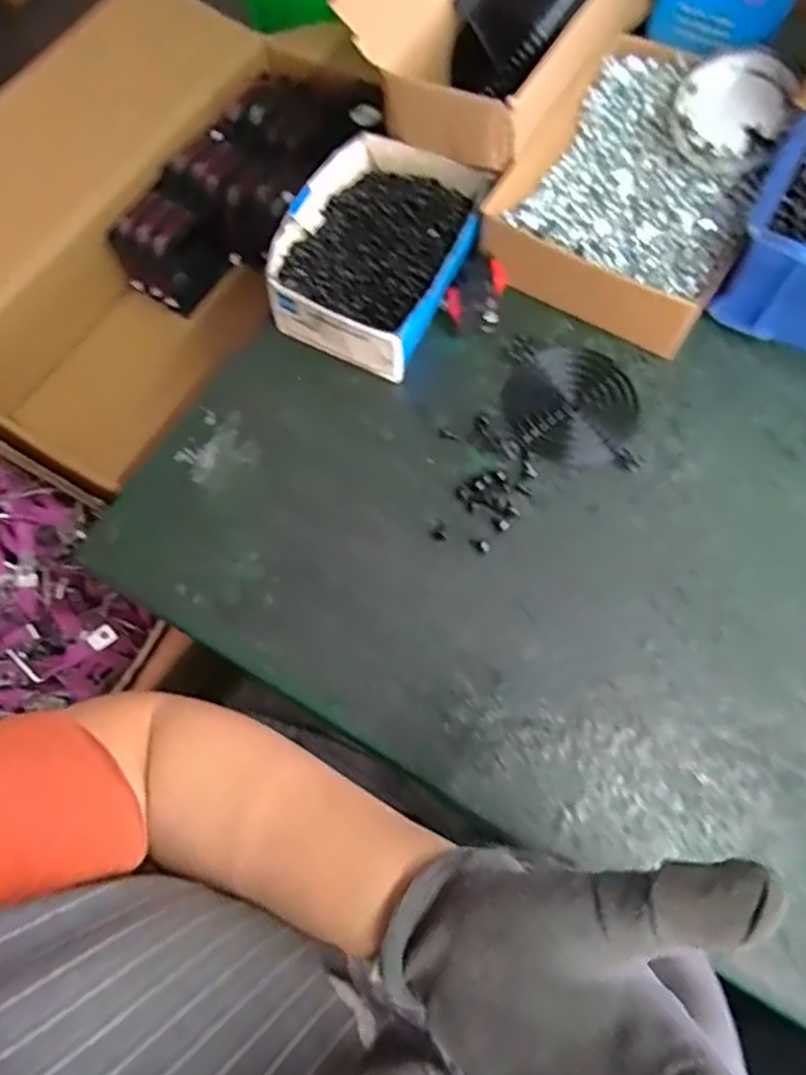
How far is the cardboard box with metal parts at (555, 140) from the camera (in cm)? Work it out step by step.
Opposite edges: (678, 53), (527, 296)
Actual size ≈ 21.1 cm
Size in pixels = √((678 − 527)² + (296 − 53)²) = 286 px
Focal length ≈ 680 px
Distance = focal length × actual size / size in pixels = 680 × 21.1 / 286 = 50.2 cm
